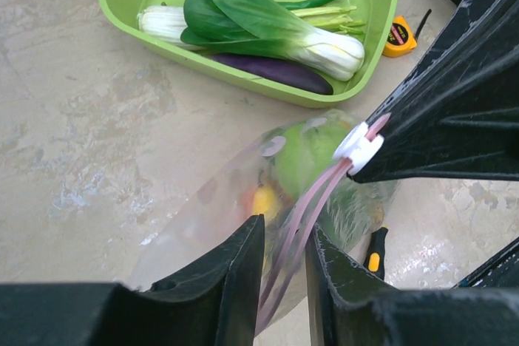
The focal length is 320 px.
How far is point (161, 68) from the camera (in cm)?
45.2
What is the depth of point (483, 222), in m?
0.458
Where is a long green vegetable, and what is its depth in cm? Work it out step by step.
Pixel: (238, 22)
Edge pixels: (183, 8), (363, 50)
Apparent size = √((363 - 183)² + (50 - 8)²) = 185 px
Physical size ≈ 23.1 cm
Depth = focal length · physical size / apparent size = 320 · 23.1 / 185 = 40.0 cm
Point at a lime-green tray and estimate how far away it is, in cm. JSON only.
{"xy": [120, 9], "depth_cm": 40.4}
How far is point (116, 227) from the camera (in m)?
0.398
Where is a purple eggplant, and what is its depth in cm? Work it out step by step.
Pixel: (284, 72)
Edge pixels: (222, 53), (332, 86)
Apparent size = √((332 - 222)² + (86 - 53)²) = 115 px
Physical size ≈ 15.1 cm
Depth = focal length · physical size / apparent size = 320 · 15.1 / 115 = 42.0 cm
